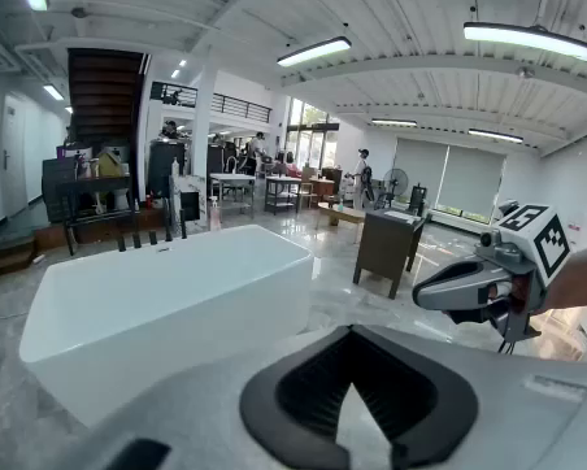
What's the camera's distance to the tub at (169, 294)?
Answer:
Around 4.0 feet.
closer to camera: the spot at pixel (295, 197) or the spot at pixel (318, 218)?
Answer:
The spot at pixel (318, 218).
Where along the depth axis is the spot at pixel (437, 135), counting from the camera?
Answer:
Around 12.7 feet.
